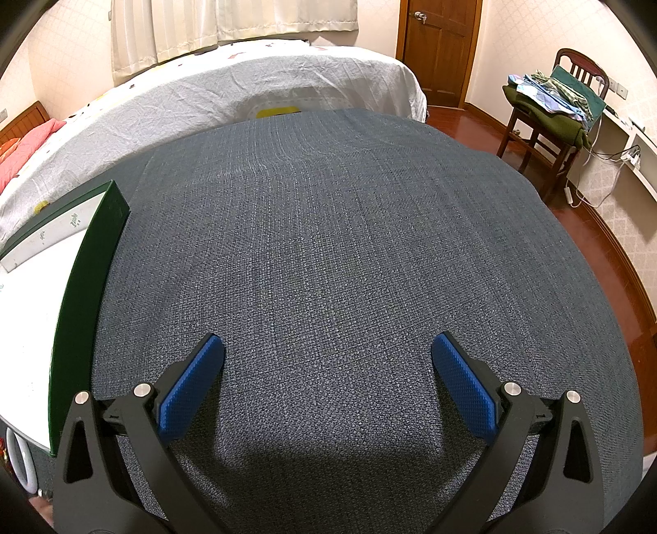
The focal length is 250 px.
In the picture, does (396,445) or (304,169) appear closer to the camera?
(396,445)

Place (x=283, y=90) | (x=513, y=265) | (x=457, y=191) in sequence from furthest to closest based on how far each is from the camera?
1. (x=283, y=90)
2. (x=457, y=191)
3. (x=513, y=265)

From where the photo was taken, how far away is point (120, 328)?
0.11m

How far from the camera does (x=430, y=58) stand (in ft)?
4.57

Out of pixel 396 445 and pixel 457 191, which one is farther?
pixel 457 191

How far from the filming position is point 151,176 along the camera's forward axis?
0.23m

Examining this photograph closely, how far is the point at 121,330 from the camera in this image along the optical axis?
0.365 ft

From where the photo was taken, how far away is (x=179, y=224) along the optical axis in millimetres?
165

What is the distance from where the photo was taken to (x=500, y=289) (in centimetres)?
12.9

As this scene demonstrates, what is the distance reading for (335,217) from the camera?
0.546ft

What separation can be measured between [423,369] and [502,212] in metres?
0.15

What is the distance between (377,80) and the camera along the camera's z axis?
0.34 metres

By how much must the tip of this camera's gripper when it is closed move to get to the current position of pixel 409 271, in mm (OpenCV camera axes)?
(45, -32, 10)

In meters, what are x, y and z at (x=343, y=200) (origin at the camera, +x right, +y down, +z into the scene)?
(0.011, -0.046, 0.178)

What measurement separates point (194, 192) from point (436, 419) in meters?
0.23

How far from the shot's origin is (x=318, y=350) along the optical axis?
4.43 inches

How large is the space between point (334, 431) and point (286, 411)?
0.02 m

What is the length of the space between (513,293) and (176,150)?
1.272 ft

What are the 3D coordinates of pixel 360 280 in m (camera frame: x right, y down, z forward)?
(0.017, 0.009, 0.137)

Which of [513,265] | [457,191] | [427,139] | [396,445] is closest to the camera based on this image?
[396,445]

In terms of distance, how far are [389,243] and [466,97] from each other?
101.07 inches

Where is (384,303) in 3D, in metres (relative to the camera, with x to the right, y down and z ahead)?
(0.029, 0.020, 0.128)

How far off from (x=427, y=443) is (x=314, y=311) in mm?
84

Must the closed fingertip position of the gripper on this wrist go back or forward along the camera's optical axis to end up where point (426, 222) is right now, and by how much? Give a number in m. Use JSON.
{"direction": "forward", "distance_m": 0.034}

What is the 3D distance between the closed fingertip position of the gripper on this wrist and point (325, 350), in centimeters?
1.7

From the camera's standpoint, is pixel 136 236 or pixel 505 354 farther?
pixel 136 236

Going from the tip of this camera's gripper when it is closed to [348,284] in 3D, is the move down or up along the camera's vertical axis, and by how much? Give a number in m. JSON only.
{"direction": "up", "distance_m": 0.026}
